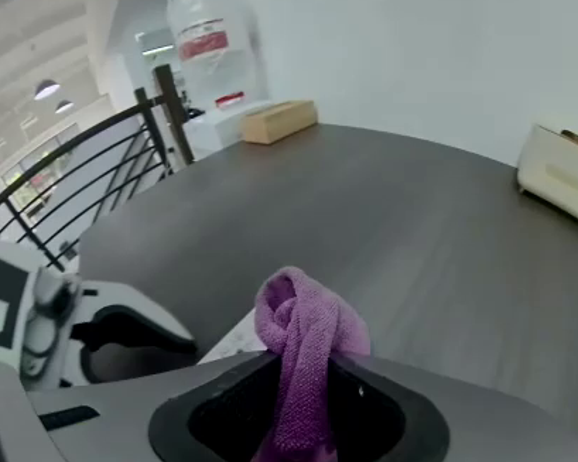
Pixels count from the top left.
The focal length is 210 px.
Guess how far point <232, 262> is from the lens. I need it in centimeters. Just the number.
26.7
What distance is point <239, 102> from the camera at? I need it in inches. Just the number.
27.5
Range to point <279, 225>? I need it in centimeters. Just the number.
30.8
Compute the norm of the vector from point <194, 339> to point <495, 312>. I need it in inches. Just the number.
11.8
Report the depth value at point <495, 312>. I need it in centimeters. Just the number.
14.9
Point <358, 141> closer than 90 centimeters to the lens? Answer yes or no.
Yes.
